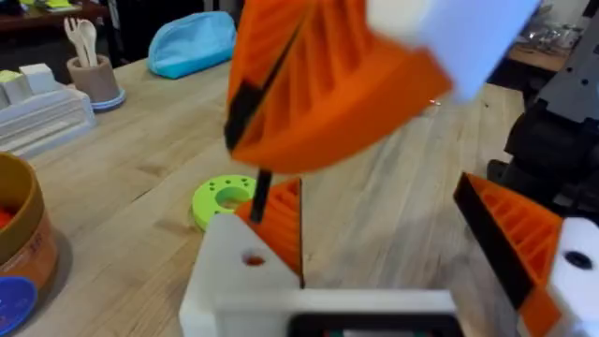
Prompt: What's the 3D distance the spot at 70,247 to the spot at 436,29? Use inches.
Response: 14.8

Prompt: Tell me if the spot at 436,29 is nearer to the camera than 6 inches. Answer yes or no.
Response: yes

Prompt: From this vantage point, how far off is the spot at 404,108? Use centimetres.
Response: 9.0

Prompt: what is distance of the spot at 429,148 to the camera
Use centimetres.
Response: 55.7

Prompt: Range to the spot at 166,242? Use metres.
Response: 0.350

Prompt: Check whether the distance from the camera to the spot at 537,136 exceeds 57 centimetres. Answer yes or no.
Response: no

